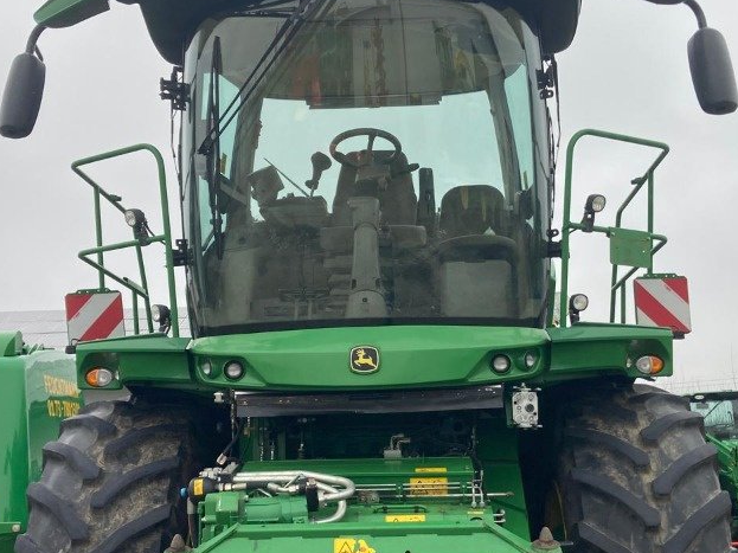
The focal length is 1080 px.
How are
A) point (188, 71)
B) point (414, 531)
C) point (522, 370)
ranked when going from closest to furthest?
point (414, 531) → point (522, 370) → point (188, 71)

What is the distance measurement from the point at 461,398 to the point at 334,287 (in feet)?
2.35

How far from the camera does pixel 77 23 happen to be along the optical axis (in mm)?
4652

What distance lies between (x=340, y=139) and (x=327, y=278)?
0.57m

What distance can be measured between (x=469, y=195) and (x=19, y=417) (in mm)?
4056

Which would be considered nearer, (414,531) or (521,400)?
(414,531)

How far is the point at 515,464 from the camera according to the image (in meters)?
4.28

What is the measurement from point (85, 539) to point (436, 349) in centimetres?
136

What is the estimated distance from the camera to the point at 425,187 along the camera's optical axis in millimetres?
4357

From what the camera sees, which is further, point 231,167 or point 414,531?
point 231,167

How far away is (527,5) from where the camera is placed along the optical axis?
4684 mm

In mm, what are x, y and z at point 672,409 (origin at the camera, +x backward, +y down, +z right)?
(-4022, 499, 1142)

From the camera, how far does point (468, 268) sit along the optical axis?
14.2ft

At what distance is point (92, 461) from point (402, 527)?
4.01 ft

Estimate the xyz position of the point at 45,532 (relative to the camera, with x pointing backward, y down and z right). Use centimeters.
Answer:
(-369, 88, -111)

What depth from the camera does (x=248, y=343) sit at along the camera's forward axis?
4.01 m

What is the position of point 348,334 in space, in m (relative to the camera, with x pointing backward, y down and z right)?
(-4.04, 0.22, -0.07)

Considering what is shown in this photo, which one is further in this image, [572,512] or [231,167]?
[231,167]

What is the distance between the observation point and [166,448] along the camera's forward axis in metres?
4.05

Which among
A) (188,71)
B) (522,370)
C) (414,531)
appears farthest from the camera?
(188,71)

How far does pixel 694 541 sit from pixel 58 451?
226 centimetres

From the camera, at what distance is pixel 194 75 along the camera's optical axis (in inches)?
182

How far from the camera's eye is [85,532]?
3.64m
